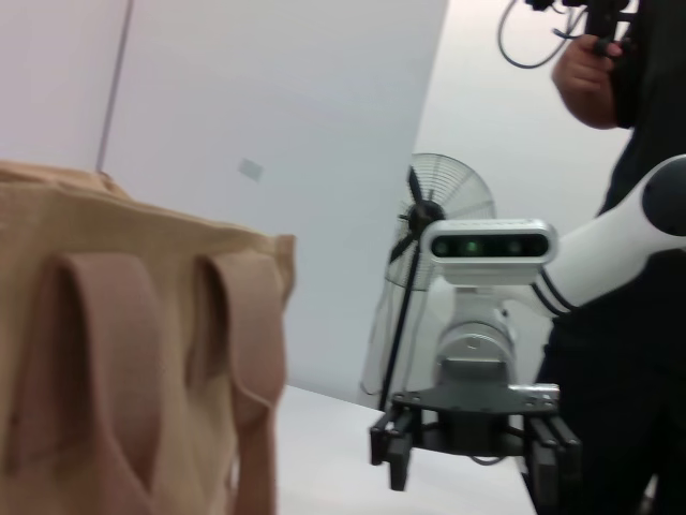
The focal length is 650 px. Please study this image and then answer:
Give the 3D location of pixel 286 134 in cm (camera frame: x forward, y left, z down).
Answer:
(87.7, 6.6, -16.9)

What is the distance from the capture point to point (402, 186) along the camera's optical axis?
0.866 metres

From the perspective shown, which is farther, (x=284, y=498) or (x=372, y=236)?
(x=372, y=236)

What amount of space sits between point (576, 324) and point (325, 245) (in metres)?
0.412

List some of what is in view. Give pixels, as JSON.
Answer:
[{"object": "person", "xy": [637, 129]}, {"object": "standing fan", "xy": [433, 214]}]

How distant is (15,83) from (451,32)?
213.8 centimetres

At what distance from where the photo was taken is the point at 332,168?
2.870 feet

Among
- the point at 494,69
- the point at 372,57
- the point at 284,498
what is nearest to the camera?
the point at 284,498

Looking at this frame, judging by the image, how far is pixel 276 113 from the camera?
0.875 m

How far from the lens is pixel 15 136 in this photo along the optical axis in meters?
0.728

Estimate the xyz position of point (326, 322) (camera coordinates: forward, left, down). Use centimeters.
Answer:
(90.6, 1.3, 8.6)

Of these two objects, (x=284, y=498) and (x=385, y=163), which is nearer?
(x=284, y=498)

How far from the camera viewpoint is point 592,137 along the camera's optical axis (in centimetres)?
254.0

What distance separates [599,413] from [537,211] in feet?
5.644

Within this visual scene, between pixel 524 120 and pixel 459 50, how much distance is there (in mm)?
373

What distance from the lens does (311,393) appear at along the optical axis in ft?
2.954

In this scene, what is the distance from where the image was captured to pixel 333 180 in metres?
0.877

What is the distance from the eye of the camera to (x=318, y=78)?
86.0cm
